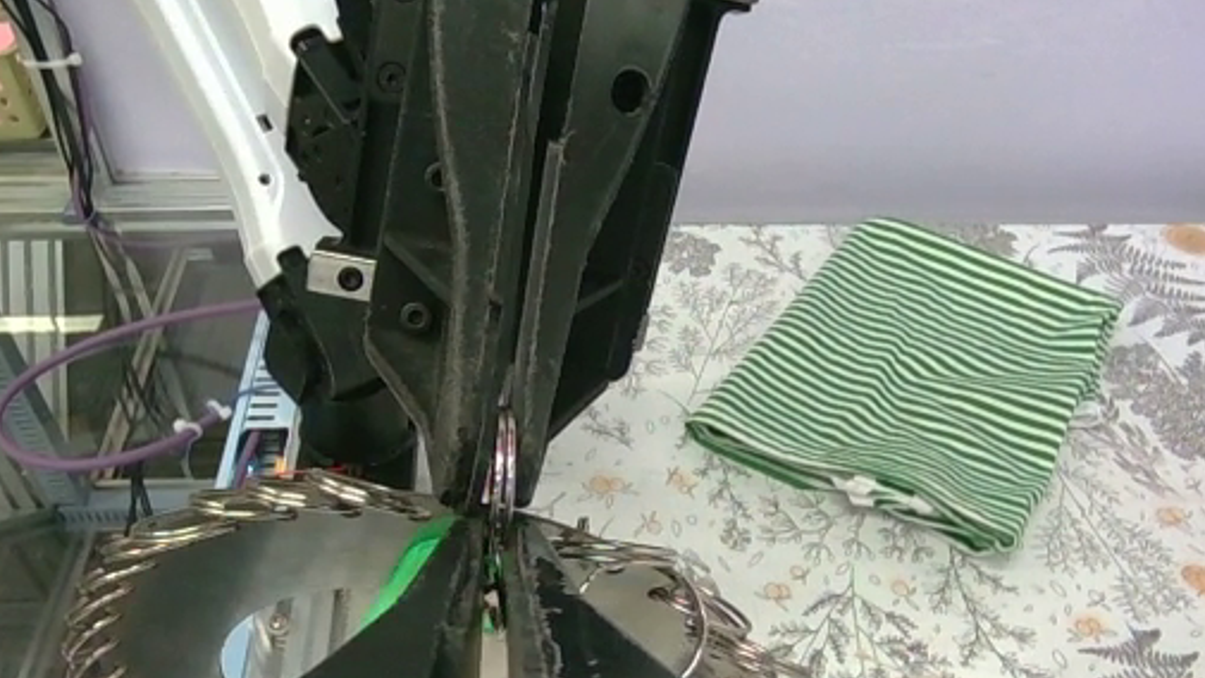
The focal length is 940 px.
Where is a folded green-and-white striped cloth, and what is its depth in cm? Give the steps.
Position in the image: (924, 402)
Edges: (772, 325), (1066, 432)
Apparent size = sqrt((1066 - 772)^2 + (432 - 325)^2) = 313 px
Physical size ≈ 18.7 cm
Depth = focal length * physical size / apparent size = 940 * 18.7 / 313 = 56.2 cm
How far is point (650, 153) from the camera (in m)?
0.199
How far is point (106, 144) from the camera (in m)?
0.756
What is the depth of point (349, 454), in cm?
53.7
